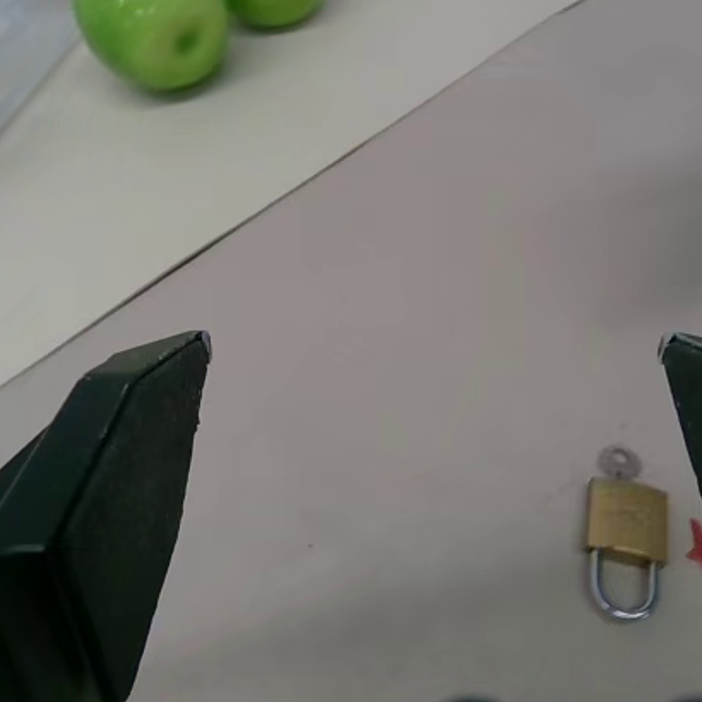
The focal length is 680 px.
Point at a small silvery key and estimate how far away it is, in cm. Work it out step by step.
Location: (615, 459)
Edge pixels: (596, 462), (641, 462)
Apparent size = 641 - 596 = 45 px
Real size ≈ 1.3 cm
Depth = focal length · real size / apparent size = 680 · 1.3 / 45 = 19.6 cm
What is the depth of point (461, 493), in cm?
20.0
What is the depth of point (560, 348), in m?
0.229
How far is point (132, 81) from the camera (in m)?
0.334
